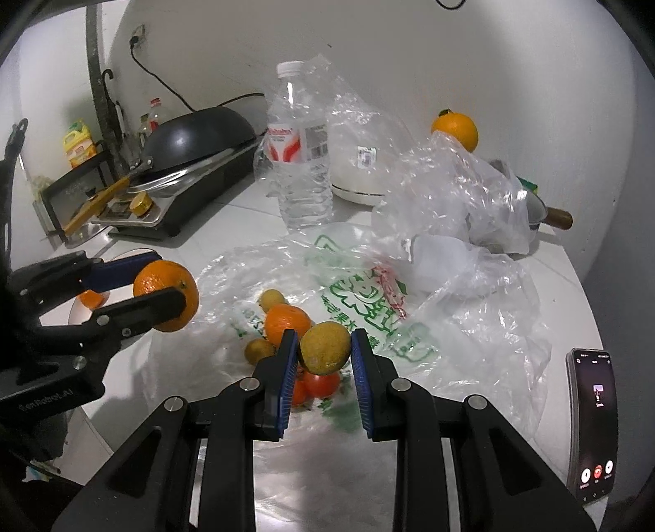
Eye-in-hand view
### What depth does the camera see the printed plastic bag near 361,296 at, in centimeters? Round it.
Roughly 25cm

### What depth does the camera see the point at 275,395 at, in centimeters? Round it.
Roughly 7cm

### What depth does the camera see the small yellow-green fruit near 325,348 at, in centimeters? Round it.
Roughly 11cm

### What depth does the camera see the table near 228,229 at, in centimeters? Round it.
Roughly 38cm

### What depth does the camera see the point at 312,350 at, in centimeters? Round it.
Roughly 11cm

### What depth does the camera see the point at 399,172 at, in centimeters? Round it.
Roughly 23cm

